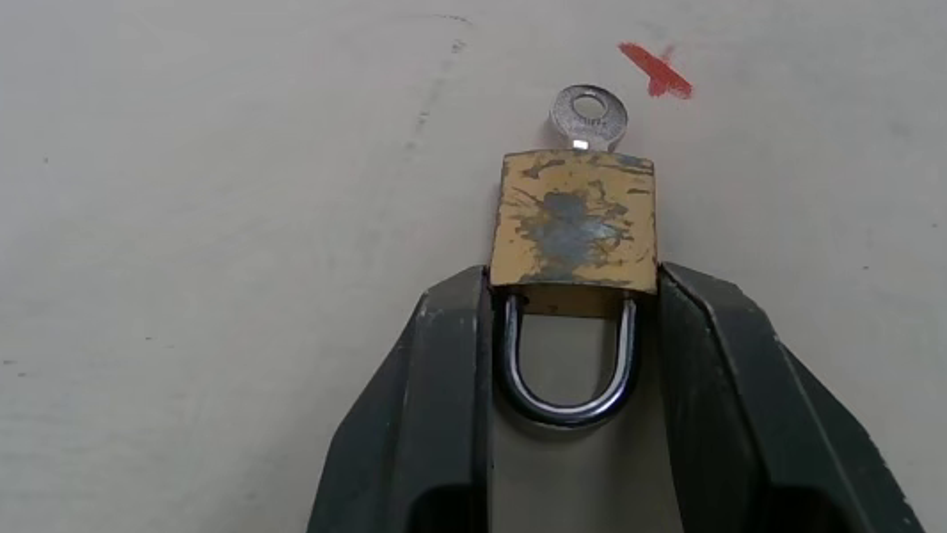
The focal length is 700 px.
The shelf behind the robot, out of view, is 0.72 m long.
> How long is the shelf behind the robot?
0.72 m
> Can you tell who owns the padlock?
No, the photo can't tell me who owns it.
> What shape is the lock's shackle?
It's a U shape.
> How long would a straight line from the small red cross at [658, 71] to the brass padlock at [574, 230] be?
They're about 4.0 cm apart.
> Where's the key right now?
in the padlock's keyhole
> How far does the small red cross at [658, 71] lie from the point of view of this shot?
Somewhere near 11.9 cm.
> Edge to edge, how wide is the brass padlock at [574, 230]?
Something like 2.2 cm.
